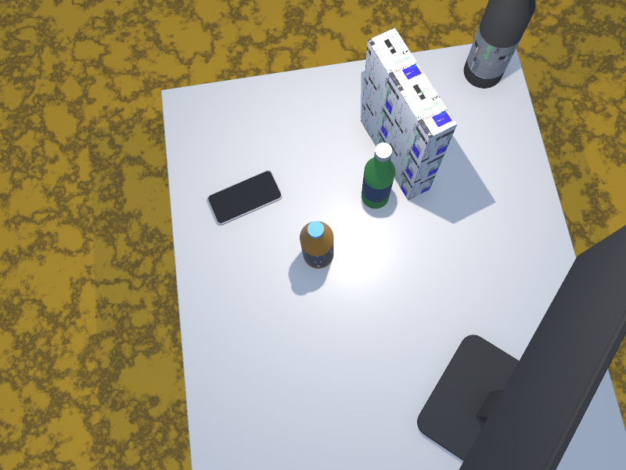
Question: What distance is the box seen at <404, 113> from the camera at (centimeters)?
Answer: 102.7 cm

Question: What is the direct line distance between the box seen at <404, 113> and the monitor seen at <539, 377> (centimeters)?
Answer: 48.3 cm

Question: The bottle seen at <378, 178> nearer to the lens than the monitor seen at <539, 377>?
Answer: no

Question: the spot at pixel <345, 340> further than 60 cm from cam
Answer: yes

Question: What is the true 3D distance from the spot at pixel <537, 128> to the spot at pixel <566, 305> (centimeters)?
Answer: 51.3 cm

